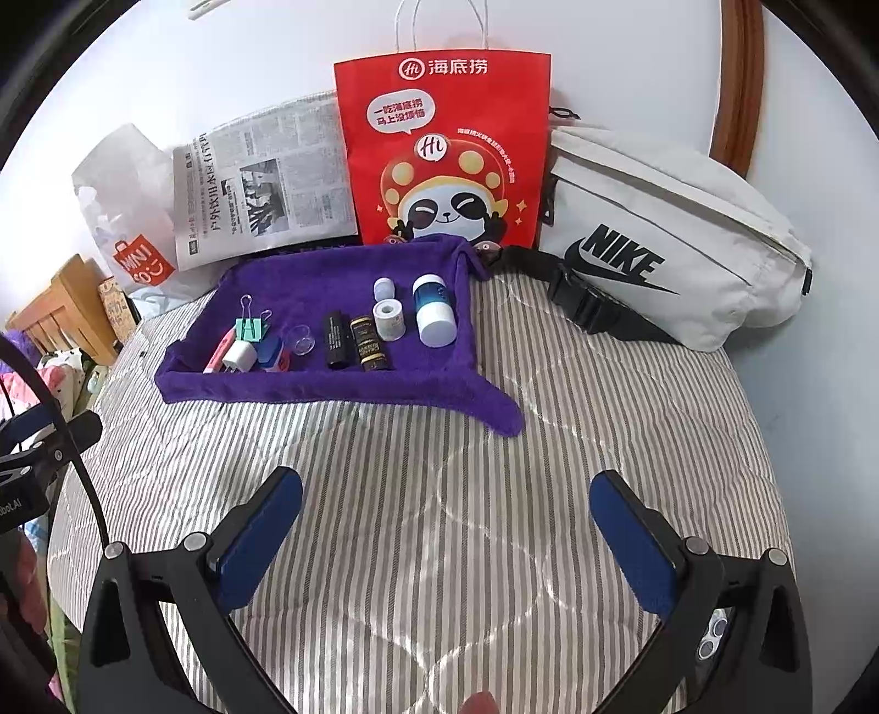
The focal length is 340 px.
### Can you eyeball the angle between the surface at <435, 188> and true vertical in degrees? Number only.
5

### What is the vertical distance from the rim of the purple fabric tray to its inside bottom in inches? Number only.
1.3

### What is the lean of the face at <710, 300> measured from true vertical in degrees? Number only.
1

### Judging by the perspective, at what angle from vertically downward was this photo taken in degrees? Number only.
42

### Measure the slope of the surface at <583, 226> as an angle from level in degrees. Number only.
80

